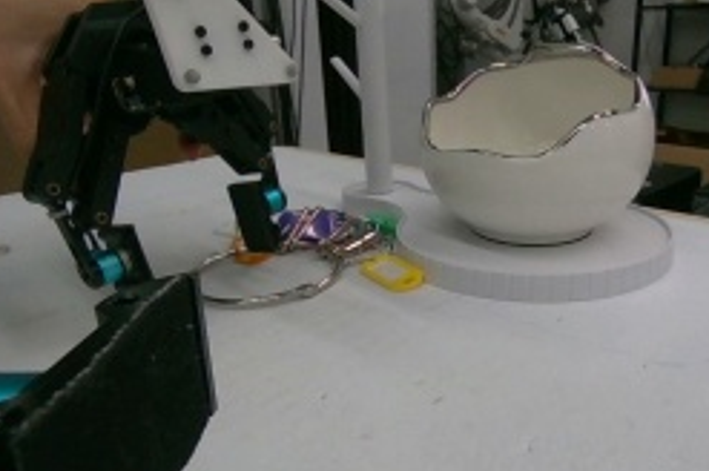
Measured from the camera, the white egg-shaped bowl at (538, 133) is 40.3 cm away.
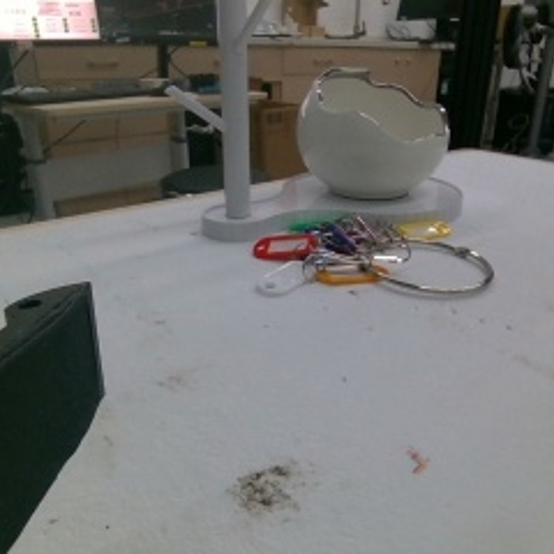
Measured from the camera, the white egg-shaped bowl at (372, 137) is 39.9 cm away.
